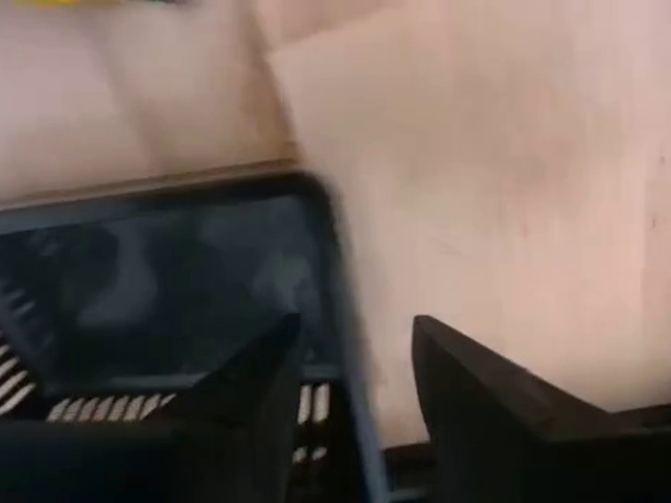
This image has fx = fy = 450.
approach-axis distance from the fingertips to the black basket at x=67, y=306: 5.9 cm
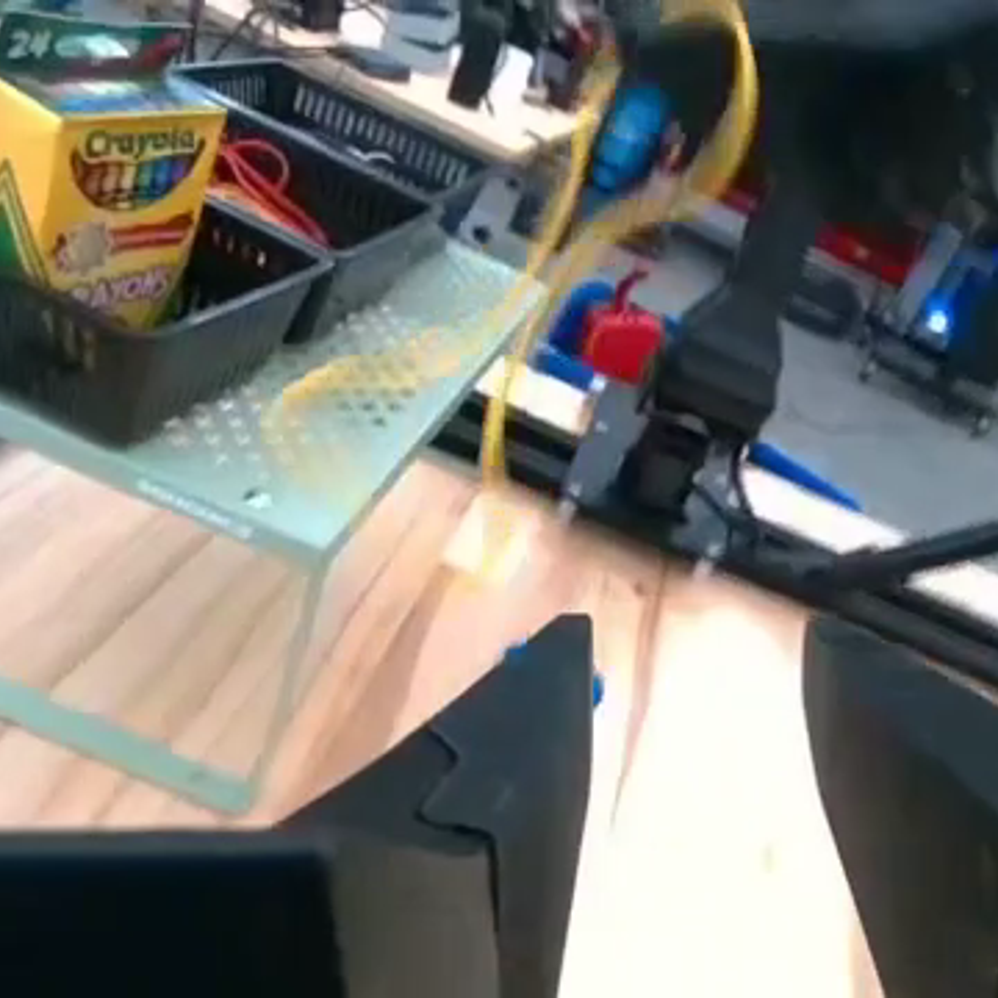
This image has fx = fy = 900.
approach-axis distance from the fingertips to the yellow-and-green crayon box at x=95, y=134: 18.6 cm
